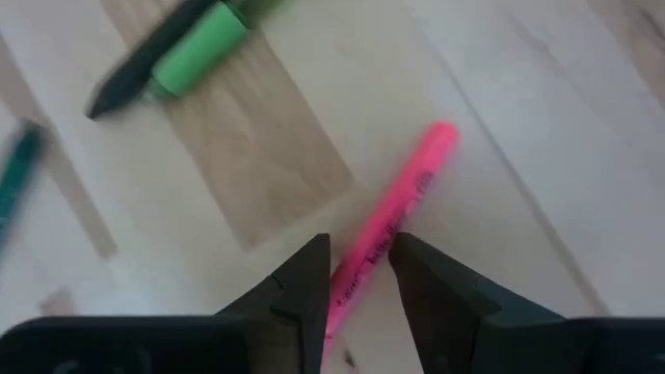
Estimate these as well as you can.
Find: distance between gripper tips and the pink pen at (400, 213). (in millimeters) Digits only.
17
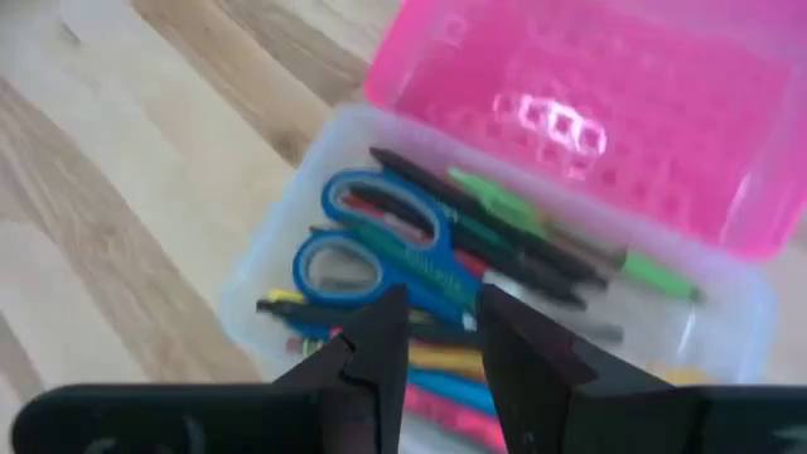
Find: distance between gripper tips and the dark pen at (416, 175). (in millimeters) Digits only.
126
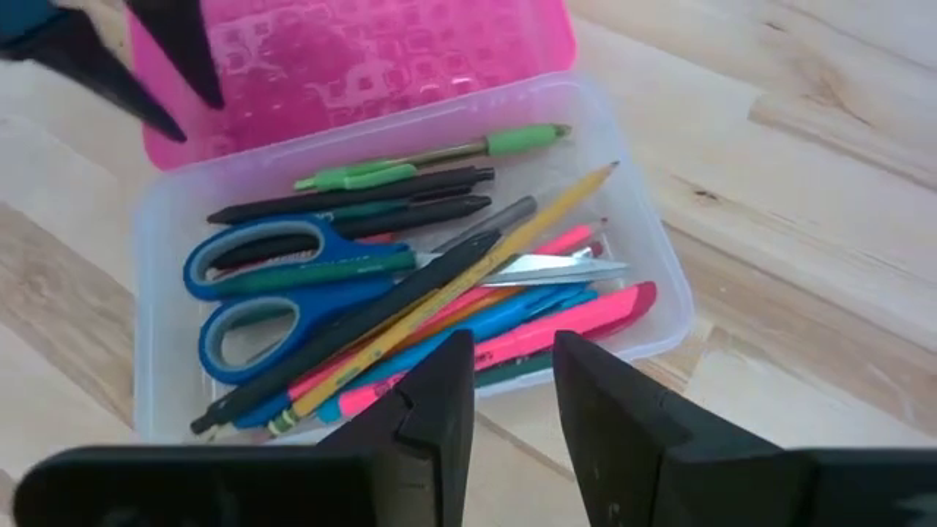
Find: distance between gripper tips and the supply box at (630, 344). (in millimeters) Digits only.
118
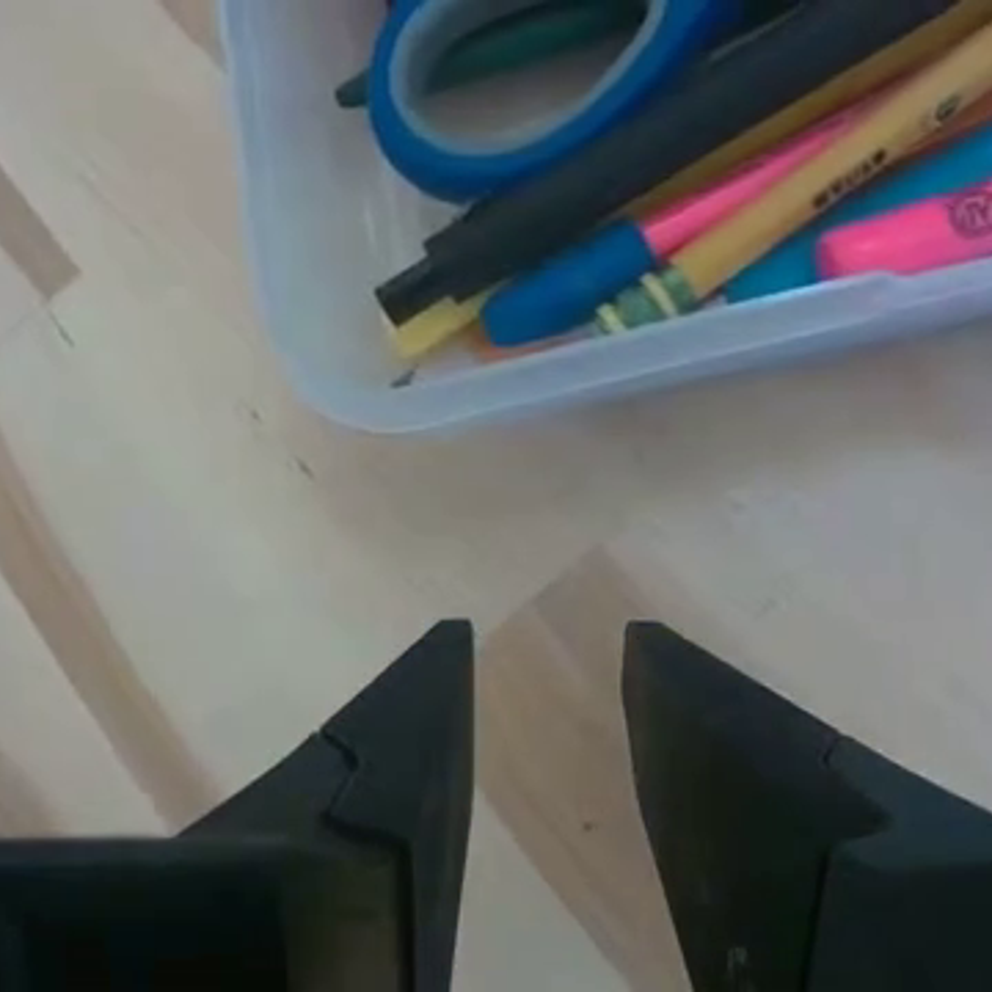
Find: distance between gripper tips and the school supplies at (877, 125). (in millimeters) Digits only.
81
